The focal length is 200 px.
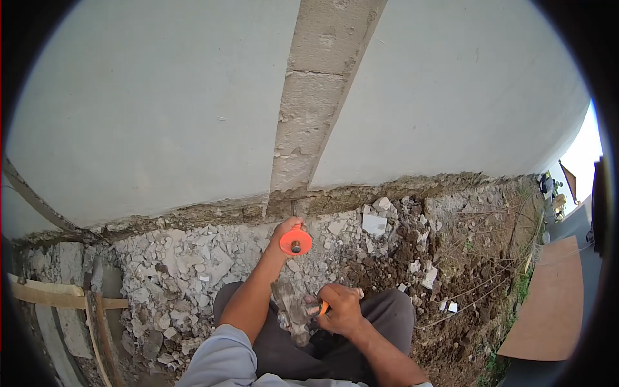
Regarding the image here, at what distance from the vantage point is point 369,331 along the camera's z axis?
1.057ft

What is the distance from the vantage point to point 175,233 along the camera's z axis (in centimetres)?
55.1

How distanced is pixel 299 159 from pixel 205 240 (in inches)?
15.34

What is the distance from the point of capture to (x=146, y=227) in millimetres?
495

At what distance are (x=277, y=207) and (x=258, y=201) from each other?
7.44 inches

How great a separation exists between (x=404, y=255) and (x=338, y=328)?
19.18 inches

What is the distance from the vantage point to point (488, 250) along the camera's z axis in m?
0.941

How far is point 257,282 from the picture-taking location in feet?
1.419

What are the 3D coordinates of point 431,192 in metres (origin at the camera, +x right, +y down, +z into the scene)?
(0.690, -0.069, 0.916)

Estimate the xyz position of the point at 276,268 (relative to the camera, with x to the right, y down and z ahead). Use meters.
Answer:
(-0.068, 0.152, 0.466)

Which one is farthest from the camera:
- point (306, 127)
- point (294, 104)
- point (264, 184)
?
point (264, 184)

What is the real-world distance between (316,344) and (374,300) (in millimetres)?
266

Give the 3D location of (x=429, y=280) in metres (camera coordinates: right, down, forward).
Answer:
(0.536, 0.320, 0.685)

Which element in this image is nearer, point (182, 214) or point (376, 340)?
point (376, 340)

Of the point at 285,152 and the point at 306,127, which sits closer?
the point at 306,127

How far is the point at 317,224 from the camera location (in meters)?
0.790

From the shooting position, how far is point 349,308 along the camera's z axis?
0.318m

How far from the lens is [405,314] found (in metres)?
0.471

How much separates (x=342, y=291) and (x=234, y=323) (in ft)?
0.803

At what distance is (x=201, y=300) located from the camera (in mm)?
508

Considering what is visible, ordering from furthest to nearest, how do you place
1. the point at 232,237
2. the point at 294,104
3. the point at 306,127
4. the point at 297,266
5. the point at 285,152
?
the point at 297,266, the point at 232,237, the point at 285,152, the point at 306,127, the point at 294,104

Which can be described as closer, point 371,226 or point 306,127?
point 306,127

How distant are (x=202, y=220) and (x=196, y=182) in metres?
0.221
